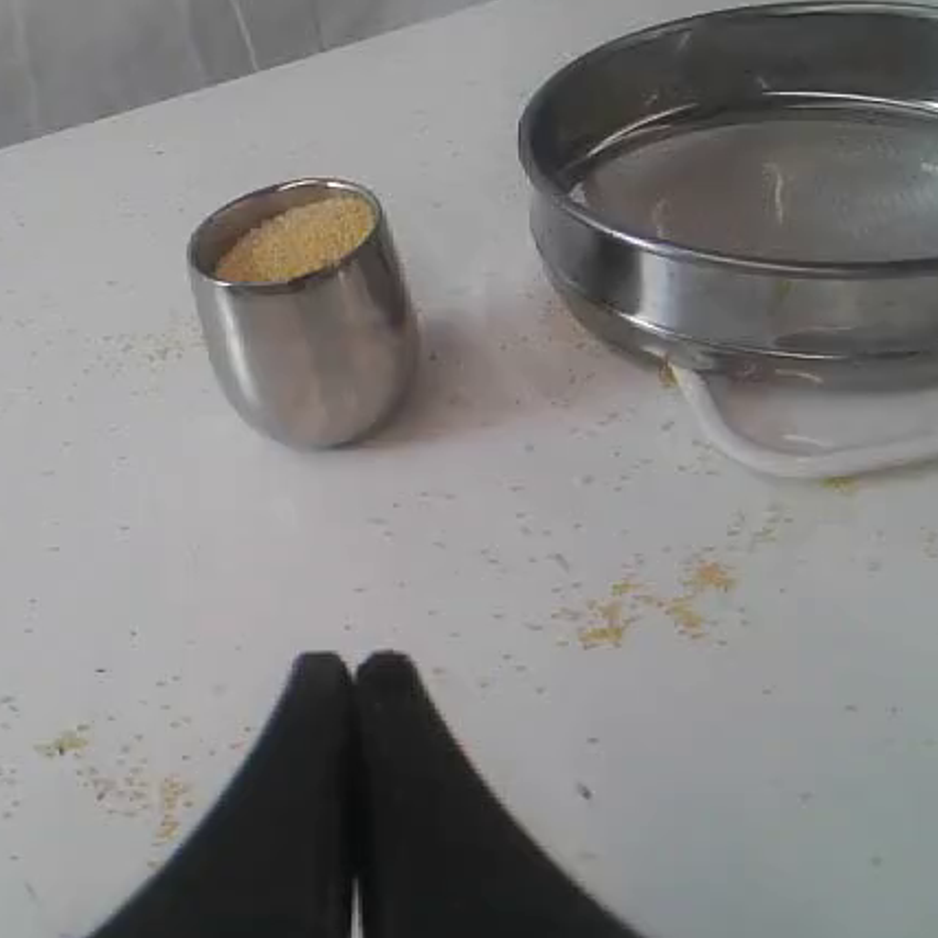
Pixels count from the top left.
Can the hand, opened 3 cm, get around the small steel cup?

no

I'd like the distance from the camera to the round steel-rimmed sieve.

45.1 cm

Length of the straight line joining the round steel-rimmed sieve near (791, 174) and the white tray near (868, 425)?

15.6 cm

